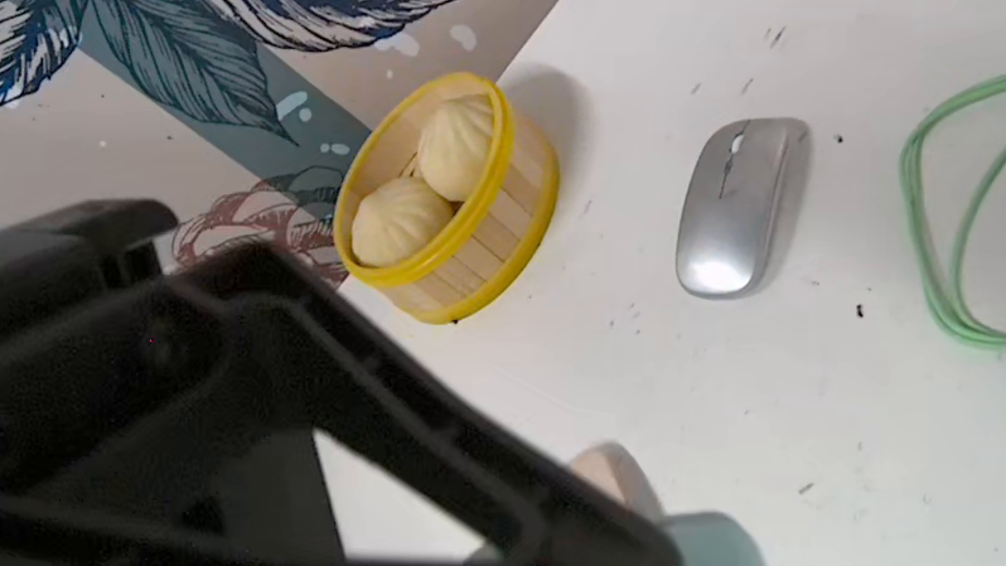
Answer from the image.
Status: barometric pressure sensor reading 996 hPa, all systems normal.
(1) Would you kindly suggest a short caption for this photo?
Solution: Steamer basket and computer mouse on a tabletop
(2) The silver mouse at pixel (741,201), length end to end? Report lengths in millimetres.
Solution: 109 mm end to end.
(3) Tell me how far into the scene the silver mouse at pixel (741,201) sits, measured from the camera. Report lengths in millimetres.
Solution: Roughly 485 mm.
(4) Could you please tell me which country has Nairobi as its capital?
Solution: Kenya
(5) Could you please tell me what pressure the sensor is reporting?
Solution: The sensor is reporting a pressure of 996 hPa.
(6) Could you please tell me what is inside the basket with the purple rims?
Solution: The basket's rims are actually yellow, and it holds two pale buns.
(7) More than 100 mm wide: is that true of the silver mouse at pixel (741,201)?
Solution: No.
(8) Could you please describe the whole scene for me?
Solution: A white surface with small dark marks holds a small round basket of buns, a computer mouse and a loop of green cord. A leaf and flower pattern covers the upper left, and a dark gripper-like part fills much of the lower left. Part of a pale pink and teal object shows at the bottom edge.
